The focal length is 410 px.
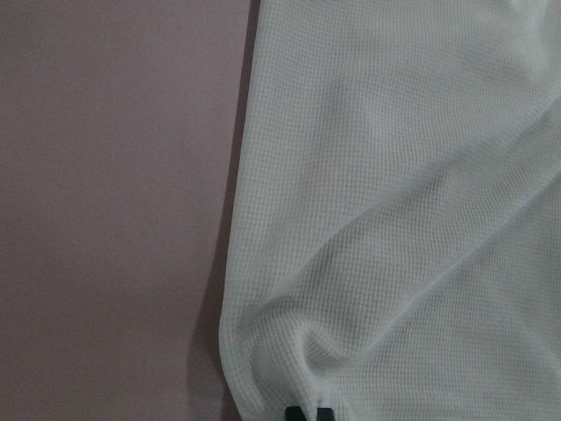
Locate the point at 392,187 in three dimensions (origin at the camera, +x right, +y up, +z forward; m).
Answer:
(0.055, 0.013, 0.201)

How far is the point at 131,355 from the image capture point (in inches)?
6.55

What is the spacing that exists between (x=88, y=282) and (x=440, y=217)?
170mm

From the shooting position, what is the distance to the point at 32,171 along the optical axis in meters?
0.161

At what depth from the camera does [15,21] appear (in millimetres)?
164

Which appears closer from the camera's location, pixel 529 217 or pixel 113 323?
pixel 113 323

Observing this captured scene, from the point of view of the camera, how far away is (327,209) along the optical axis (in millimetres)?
187

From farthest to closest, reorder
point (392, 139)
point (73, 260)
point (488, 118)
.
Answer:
point (488, 118), point (392, 139), point (73, 260)

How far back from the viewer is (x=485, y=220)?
0.741ft

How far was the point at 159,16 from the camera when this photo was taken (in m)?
0.184

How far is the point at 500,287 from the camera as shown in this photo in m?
0.231

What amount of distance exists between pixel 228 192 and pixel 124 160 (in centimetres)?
4.6

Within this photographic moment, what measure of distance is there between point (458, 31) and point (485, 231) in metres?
0.117

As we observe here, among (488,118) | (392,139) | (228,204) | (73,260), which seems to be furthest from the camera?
(488,118)

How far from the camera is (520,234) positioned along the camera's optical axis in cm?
24.0

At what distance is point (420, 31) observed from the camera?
22.8cm

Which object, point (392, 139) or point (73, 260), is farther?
point (392, 139)

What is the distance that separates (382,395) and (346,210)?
0.090 meters

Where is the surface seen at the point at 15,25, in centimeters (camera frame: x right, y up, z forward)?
(-10.8, 7.6, 16.4)

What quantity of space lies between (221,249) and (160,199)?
0.034 m

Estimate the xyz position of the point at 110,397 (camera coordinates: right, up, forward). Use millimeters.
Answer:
(-68, -74, 162)

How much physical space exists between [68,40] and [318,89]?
0.113m

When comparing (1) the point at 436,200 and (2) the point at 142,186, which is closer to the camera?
(2) the point at 142,186
